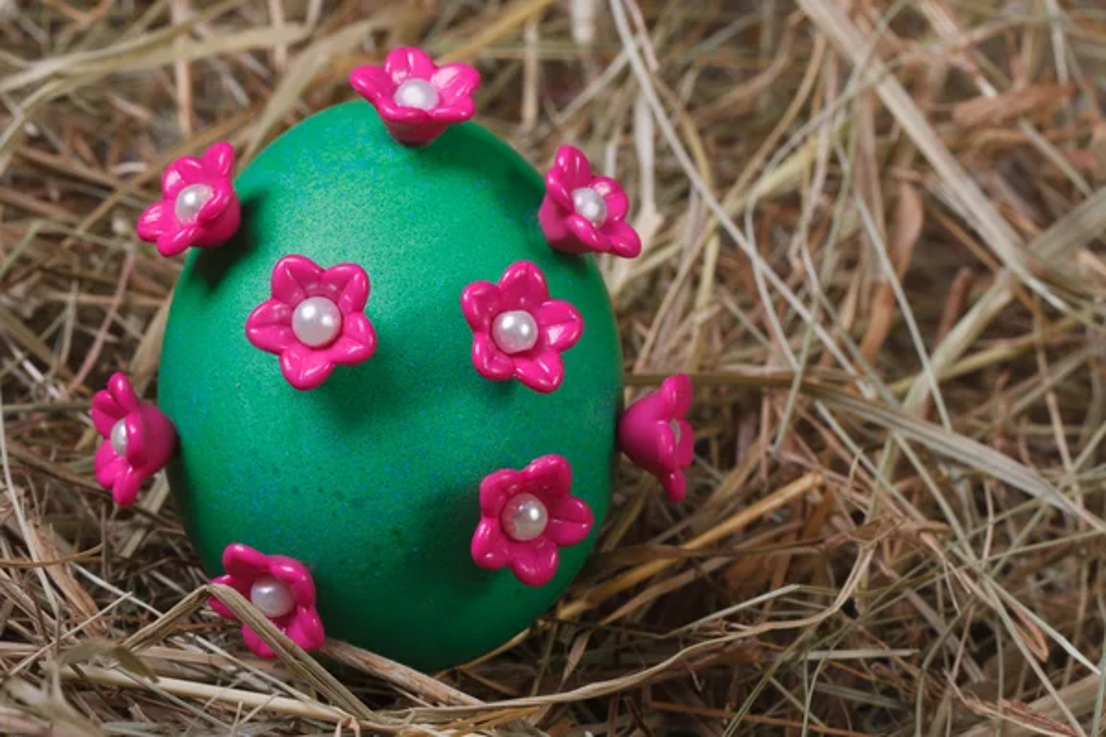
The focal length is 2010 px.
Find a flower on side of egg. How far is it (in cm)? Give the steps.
Position in the image: (529, 520)
Edge pixels: (496, 568), (564, 459)
Span in pixels = sqrt((564 - 496)^2 + (568 - 459)^2) = 128 px
Physical span ≈ 1.3 cm
Distance from the camera = focal length * physical span / span in pixels = 2010 * 1.3 / 128 = 20.4 cm
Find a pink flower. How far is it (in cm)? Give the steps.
Position in the image: (314, 319)
Edge pixels: (288, 382), (340, 264)
Span in pixels = sqrt((340 - 288)^2 + (382 - 264)^2) = 129 px
Physical span ≈ 1.2 cm
Distance from the camera = focal length * physical span / span in pixels = 2010 * 1.2 / 129 = 18.7 cm
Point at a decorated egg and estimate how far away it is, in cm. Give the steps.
Position in the image: (393, 374)
Edge pixels: (388, 59), (404, 662)
Span in pixels = sqrt((404 - 388)^2 + (662 - 59)^2) = 603 px
Physical span ≈ 6.1 cm
Distance from the camera = focal length * physical span / span in pixels = 2010 * 6.1 / 603 = 20.3 cm
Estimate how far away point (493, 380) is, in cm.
20.1
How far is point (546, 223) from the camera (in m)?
0.212
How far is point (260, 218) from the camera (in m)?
0.207
